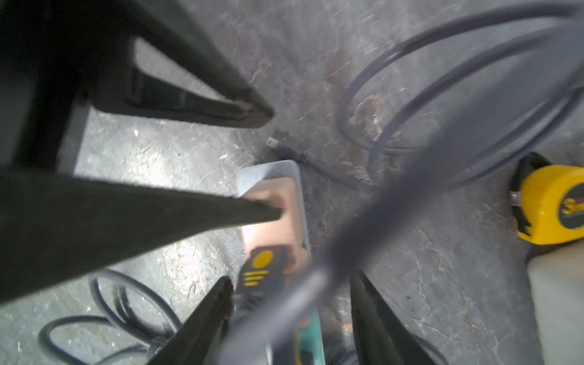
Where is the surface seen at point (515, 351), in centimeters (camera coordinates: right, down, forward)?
(21.9, 15.7, 19.7)

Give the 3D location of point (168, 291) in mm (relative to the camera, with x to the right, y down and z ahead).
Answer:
(-104, 93, 178)

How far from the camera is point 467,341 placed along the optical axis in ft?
0.637

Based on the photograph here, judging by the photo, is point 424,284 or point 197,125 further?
point 424,284

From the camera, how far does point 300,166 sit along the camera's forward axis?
0.554ft

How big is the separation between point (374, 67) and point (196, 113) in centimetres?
13.9

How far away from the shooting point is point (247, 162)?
0.548ft

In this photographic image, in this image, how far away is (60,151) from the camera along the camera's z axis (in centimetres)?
7.1

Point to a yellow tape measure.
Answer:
(550, 206)

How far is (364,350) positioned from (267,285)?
0.048 metres

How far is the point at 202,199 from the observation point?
6.0 centimetres

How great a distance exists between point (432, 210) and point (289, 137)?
5.41 inches

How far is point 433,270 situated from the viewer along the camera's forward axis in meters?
0.184

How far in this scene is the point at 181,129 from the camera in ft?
0.532

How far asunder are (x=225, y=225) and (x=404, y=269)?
18.2 cm

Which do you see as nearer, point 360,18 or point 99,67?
point 99,67

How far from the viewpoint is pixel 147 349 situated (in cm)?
18.0

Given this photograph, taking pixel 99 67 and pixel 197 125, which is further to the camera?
pixel 197 125
